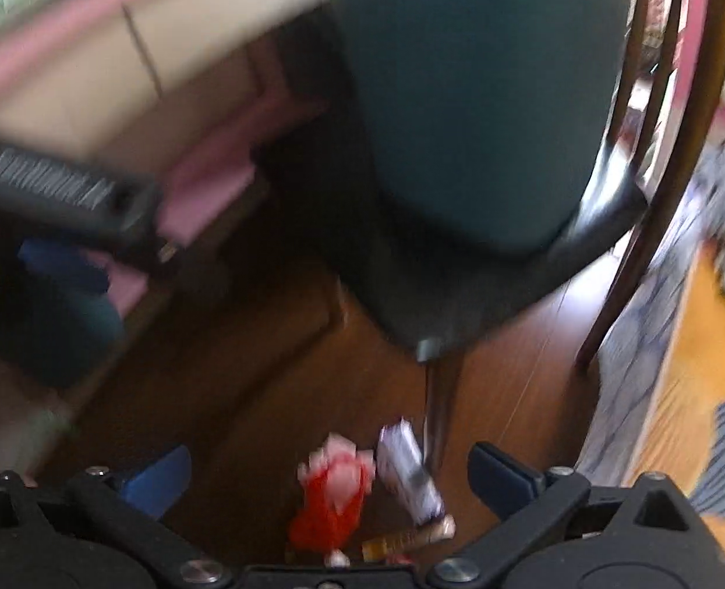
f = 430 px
Camera-to-spot at pixel (512, 185) range (meters)? No need to be exact. Format: JSON
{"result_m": 0.31}
Camera-to-spot at pixel (220, 460) range (meters)? No need to be exact. Format: JSON
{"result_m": 0.78}
Camera-to-spot at pixel (356, 439) range (meters)? No need to be exact. Format: JSON
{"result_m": 0.77}
Camera-to-spot at pixel (551, 520) range (meters)? No need to be exact. Format: JSON
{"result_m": 0.07}
Camera-to-spot at pixel (296, 135) range (meters)? No need to be exact. Format: JSON
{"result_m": 0.56}
